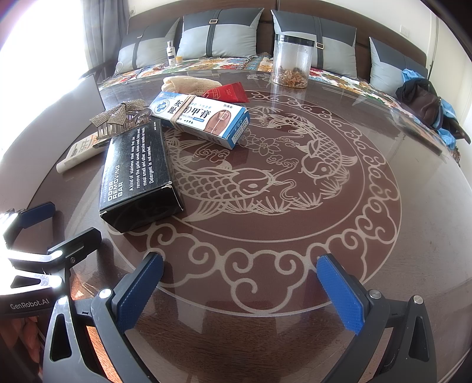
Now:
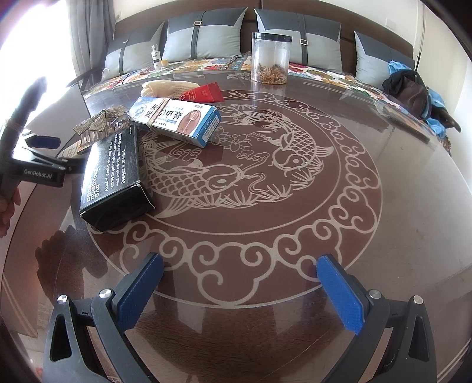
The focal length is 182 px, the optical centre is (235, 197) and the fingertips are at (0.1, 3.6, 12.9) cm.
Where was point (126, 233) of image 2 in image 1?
[150, 236]
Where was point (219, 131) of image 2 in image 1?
[246, 133]
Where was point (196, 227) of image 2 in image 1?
[228, 233]
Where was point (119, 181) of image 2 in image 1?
[147, 180]
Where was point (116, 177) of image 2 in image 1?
[142, 175]
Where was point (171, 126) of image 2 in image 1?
[198, 125]
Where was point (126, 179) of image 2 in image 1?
[155, 179]
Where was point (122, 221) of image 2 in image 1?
[145, 222]
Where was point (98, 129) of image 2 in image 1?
[117, 122]
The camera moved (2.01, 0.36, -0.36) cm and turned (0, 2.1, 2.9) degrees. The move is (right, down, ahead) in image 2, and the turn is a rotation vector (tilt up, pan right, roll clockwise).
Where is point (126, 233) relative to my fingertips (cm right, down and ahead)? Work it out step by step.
Same point in image 1: (150, 236)
Lens distortion: too large to triangulate
Estimated depth ≈ 12.4 cm
Right of the camera ≈ -8.7 cm
Down from the camera ≈ 2.9 cm
Offset = (right, down, depth) - fingertips = (-8.7, 2.9, 12.4) - (0.1, 3.6, 12.9) = (-8.8, -0.7, -0.5) cm
Is that point where the fingertips would close? no
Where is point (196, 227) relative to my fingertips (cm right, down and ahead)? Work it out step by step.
Same point in image 1: (228, 233)
Lens distortion: small
Without the rotation = (228, 233) rotated by (0, -2.1, -2.9) degrees = (223, 234)
Disparity in x = 223 - 196 = 27 px
Pixels from centre = 223 - 235 = -12 px
Depth = (focal length · move right - pixels from centre · move ahead) / disparity = (182 · 2.01 - (-12) · (-0.36)) / 27 = (365.82 - 4.32) / 27 = 361.5 / 27 = 13.4 cm
Right of the camera = (x - centre x) · depth / focal length = (196 - 235) · 13.4 / 182 = -2.9 cm
Down from the camera = (y - centre y) · depth / focal length = (227 - 197) · 13.4 / 182 = 2.2 cm
Offset = (right, down, depth) - fingertips = (-2.9, 2.2, 13.4) - (0.1, 3.6, 12.9) = (-3.0, -1.4, 0.5) cm
Is that point where the fingertips would close? maybe
